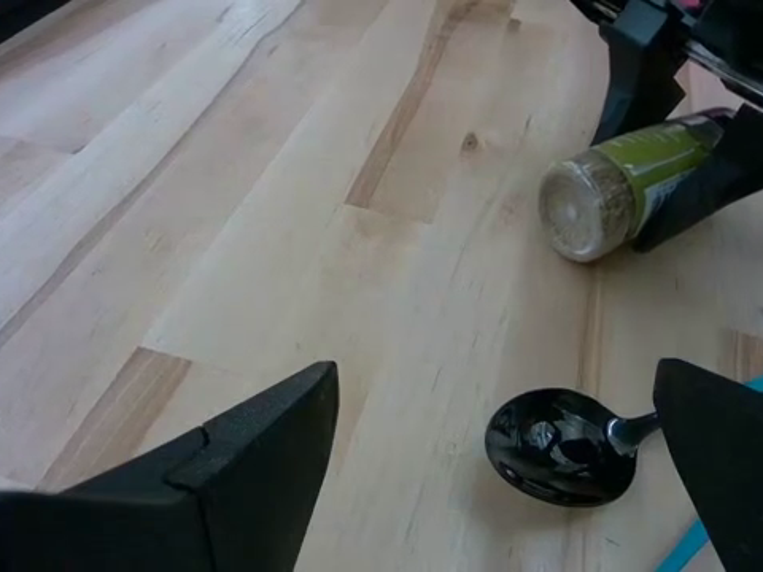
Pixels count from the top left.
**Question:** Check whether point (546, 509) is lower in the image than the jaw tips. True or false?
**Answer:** True.

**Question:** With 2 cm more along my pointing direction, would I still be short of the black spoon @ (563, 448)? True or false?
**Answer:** True.

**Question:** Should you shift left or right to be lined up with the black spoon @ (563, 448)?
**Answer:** Right.

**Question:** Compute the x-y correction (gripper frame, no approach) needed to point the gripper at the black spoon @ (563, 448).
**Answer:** Right by 2.4 cm / down by 4.3 cm.

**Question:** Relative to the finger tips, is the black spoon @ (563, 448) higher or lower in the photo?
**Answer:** Lower.

